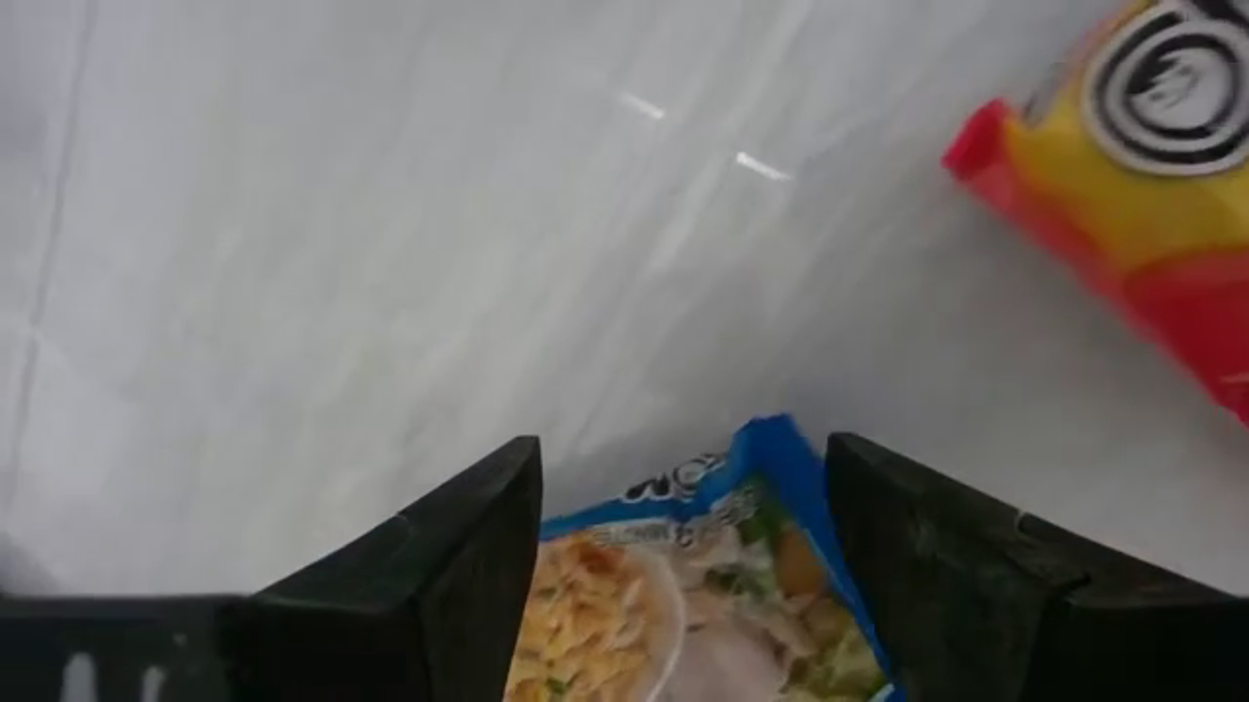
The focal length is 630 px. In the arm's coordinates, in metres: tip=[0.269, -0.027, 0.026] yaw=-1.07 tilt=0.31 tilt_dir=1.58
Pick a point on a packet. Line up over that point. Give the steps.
Packet: at (760, 459)
Where the gripper would land: (717, 409)
Gap right in the image ~ 0.012 m
Gap up in the image ~ -0.003 m
Image right, in the arm's axes = (cos(yaw), sin(yaw)) = (cos(-1.07), sin(-1.07)) = (0.480, -0.877)
Image up, in the arm's axes = (-sin(yaw), cos(yaw)) = (0.877, 0.480)
Move = gap right * image right + gap up * image up = 0.012 * (0.480, -0.877) + (-0.003) * (0.877, 0.480) = (0.003, -0.012) m
Goal = tip + move = (0.269, -0.027) + (0.003, -0.012) = (0.272, -0.039) m
Length of the move = sqrt(0.003**2 + (-0.012)**2) = 0.012 m
Lined up to begin with (within 0.02 m)? 0.012 < 0.02, so yes
